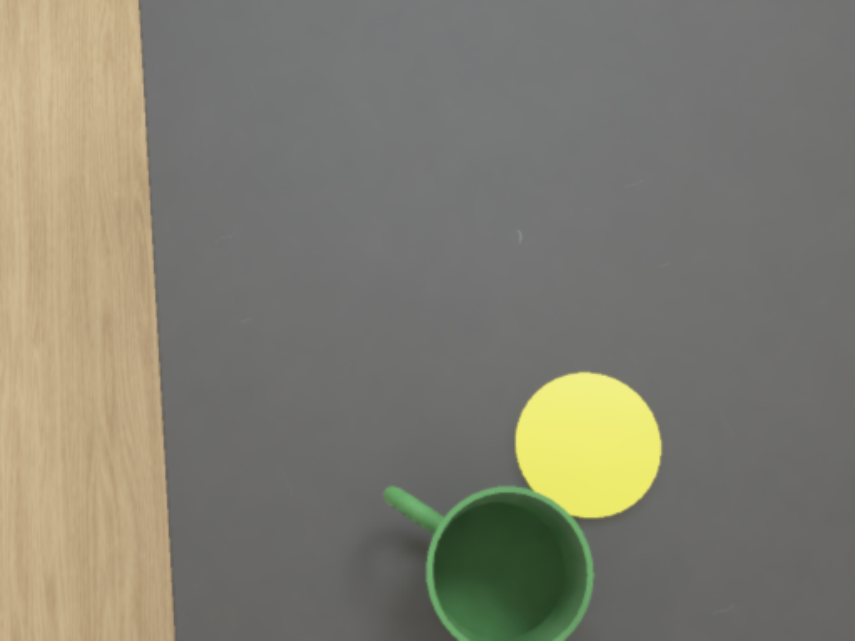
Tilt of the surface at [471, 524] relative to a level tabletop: 0 deg
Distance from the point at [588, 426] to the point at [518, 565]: 9.5 cm
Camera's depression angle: 75 deg
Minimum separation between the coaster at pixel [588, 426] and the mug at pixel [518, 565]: 0.7 cm
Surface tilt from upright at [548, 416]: 90 deg
